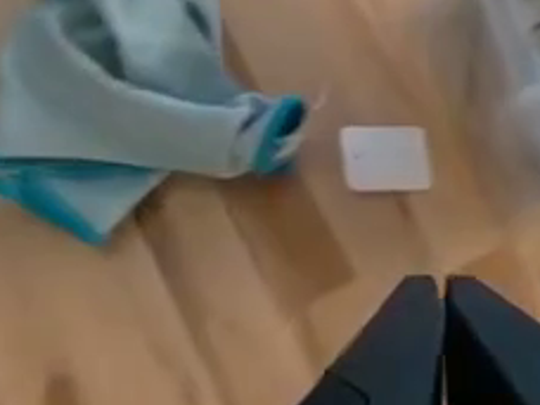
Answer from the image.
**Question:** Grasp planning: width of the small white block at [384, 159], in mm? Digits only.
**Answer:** 48

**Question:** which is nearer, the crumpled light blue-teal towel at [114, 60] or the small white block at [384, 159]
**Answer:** crumpled light blue-teal towel

